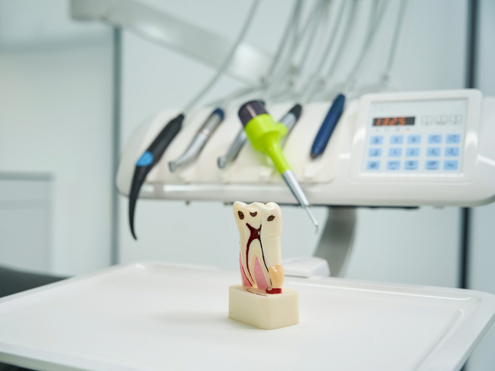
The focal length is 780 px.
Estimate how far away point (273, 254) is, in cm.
70.3
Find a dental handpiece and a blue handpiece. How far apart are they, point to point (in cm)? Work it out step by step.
Dental handpiece: at (271, 146), depth ≈ 93.3 cm
Blue handpiece: at (328, 126), depth ≈ 95.6 cm
Offset in the image plane ≈ 7.6 cm
Depth offset = 95.6 - 93.3 = 2.3 cm
Straight-line distance = √(offset in the image plane² + depth offset²) = √(7.6² + 2.3²) = 7.9 cm
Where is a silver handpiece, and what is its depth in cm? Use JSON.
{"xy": [243, 137], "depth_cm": 99.4}
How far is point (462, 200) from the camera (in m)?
0.847
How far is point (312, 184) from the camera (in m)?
0.926
